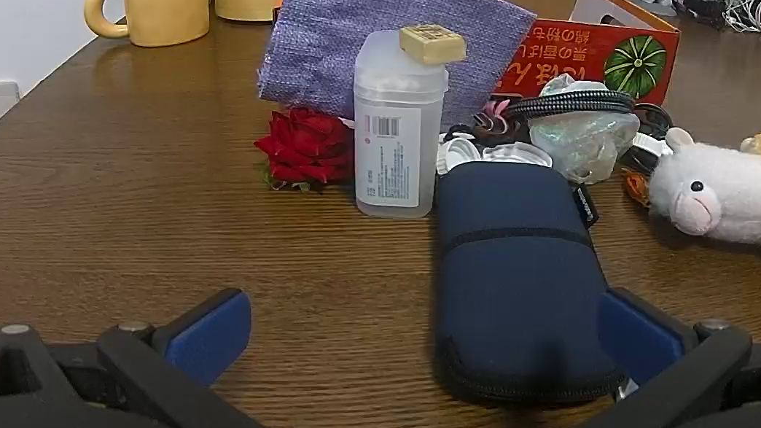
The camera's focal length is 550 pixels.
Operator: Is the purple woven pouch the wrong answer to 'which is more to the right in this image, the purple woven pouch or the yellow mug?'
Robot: No.
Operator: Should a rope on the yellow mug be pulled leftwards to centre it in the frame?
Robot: No.
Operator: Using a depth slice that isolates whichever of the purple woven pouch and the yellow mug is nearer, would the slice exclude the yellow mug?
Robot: Yes.
